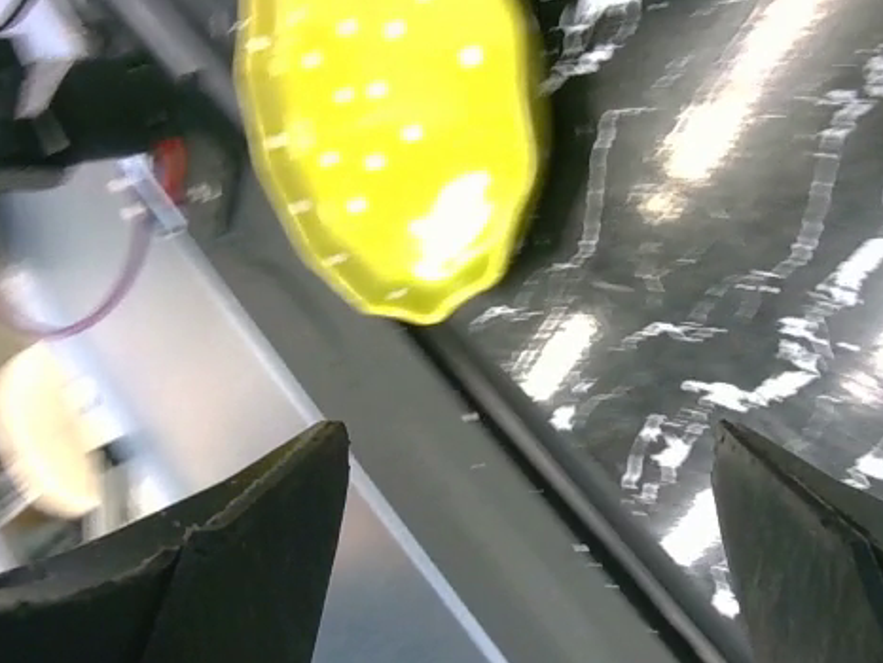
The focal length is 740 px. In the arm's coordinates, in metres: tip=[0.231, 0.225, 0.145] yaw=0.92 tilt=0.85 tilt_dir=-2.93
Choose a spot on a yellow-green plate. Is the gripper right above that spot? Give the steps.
Yellow-green plate: pixel (387, 59)
Spot straight below the gripper: (799, 285)
Offset right in the picture ~ -0.189 m
Offset up in the picture ~ 0.071 m
Picture right, in the arm's axes = (cos(yaw), sin(yaw)) = (cos(0.92), sin(0.92)) = (0.606, 0.796)
Picture up, in the arm's axes = (-sin(yaw), cos(yaw)) = (-0.796, 0.606)
Move = offset right * picture right + offset up * picture up = -0.189 * (0.606, 0.796) + 0.071 * (-0.796, 0.606) = (-0.171, -0.107) m
New position = tip + move = (0.231, 0.225) + (-0.171, -0.107) = (0.060, 0.118) m
Length of the move = sqrt((-0.171)**2 + (-0.107)**2) = 0.202 m
Lined up (within 0.02 m)? 0.202 >= 0.02, so no
